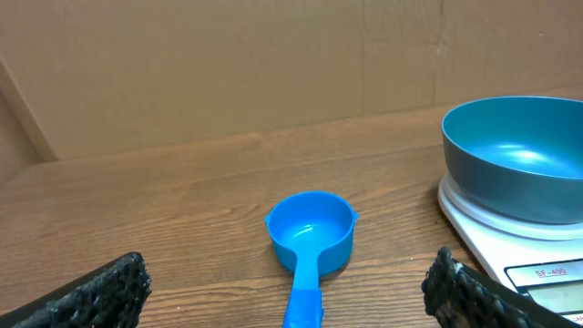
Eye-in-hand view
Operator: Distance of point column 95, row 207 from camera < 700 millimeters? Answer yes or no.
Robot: Yes
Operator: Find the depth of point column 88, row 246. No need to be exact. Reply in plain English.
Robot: Point column 88, row 246 is at a depth of 37 centimeters.
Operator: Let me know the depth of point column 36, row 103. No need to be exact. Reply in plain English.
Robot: The distance from the camera to point column 36, row 103 is 57 centimeters.
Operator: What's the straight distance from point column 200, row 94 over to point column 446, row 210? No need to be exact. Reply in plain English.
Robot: The 3D distance between point column 200, row 94 and point column 446, row 210 comes to 47 centimeters.
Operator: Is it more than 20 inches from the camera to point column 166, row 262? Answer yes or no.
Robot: No
